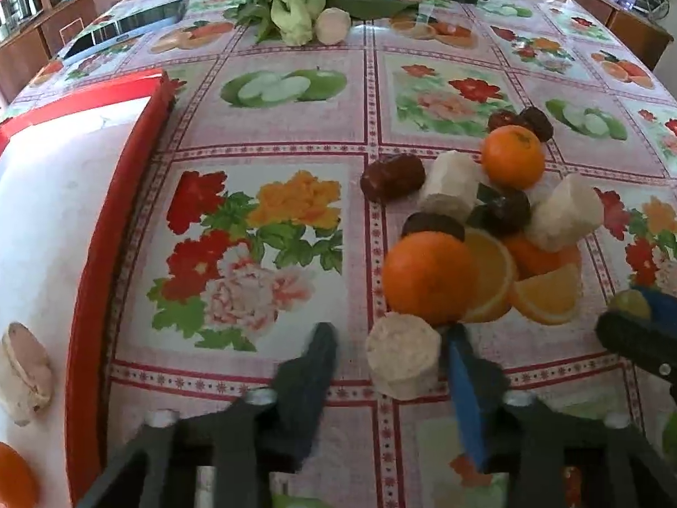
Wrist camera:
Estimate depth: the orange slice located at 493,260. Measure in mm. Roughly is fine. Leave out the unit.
154
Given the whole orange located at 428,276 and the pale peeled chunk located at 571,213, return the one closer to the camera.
whole orange
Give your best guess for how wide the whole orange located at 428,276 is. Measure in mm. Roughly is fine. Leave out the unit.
34
